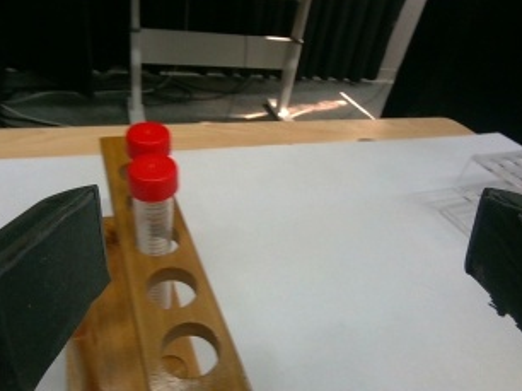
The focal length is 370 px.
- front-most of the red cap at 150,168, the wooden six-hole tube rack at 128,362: red cap
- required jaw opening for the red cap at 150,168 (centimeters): 2
